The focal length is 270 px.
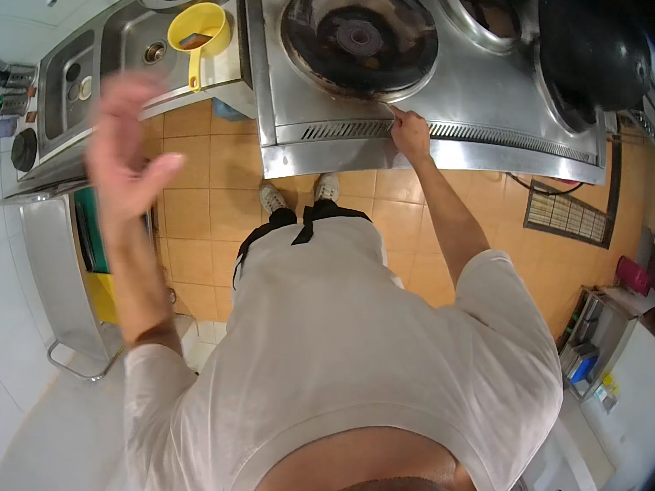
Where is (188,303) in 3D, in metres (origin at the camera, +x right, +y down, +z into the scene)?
(-0.916, 0.381, 1.575)

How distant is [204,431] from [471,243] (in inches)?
17.73

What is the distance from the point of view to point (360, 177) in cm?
140.4

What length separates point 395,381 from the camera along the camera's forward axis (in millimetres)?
174

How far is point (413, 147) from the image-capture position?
490 millimetres

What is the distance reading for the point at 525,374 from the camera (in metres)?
0.162

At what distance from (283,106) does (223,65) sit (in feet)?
0.731

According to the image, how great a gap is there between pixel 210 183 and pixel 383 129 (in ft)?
3.512

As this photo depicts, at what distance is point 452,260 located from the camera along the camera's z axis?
1.423ft

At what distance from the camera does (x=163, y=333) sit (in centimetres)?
31.9

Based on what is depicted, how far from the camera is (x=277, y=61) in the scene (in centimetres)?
53.5

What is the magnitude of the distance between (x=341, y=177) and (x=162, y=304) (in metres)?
1.178

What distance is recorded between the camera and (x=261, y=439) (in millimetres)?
148

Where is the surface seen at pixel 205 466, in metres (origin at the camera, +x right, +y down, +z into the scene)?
(-0.089, 0.170, 0.136)

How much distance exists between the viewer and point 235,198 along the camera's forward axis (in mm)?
1370

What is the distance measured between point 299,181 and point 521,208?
1502mm

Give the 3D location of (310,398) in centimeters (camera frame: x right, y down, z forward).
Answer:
(-1.0, 11.2, 17.4)

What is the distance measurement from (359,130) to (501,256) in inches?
17.64

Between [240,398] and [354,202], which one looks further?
[354,202]
